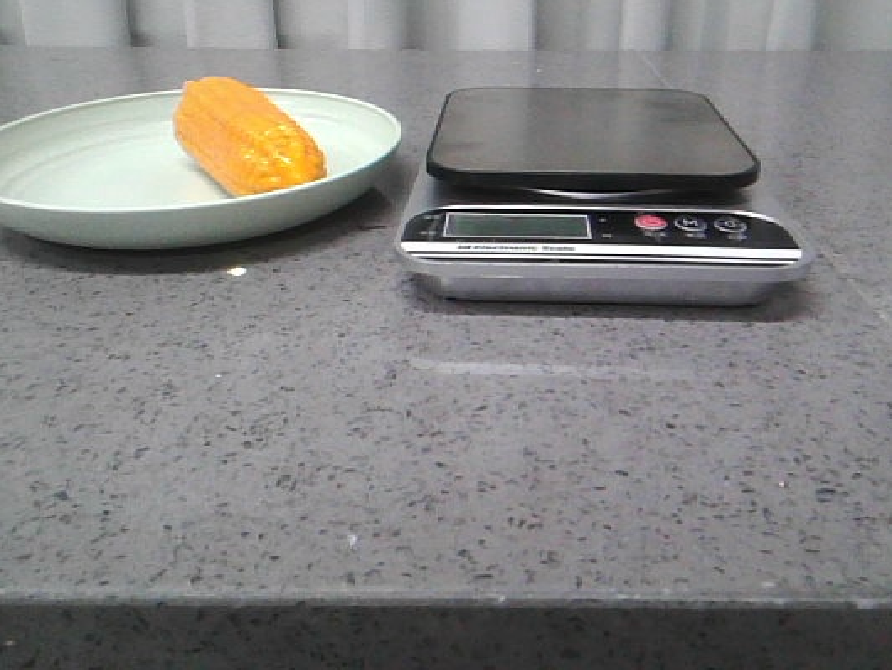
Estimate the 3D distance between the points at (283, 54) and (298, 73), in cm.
2.2
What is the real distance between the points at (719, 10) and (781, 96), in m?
0.106
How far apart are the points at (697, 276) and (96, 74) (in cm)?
68.9
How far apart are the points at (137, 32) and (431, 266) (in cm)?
65.4
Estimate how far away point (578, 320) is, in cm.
29.2
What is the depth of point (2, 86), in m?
0.839
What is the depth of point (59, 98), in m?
0.782
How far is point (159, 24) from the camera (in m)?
0.807
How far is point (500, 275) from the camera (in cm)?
27.8
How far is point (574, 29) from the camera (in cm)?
83.0
